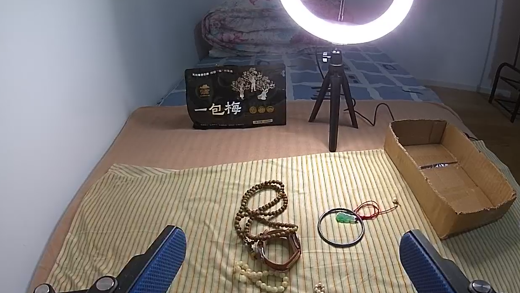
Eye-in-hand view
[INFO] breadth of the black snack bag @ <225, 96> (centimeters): 14.6
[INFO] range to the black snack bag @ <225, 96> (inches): 22.7
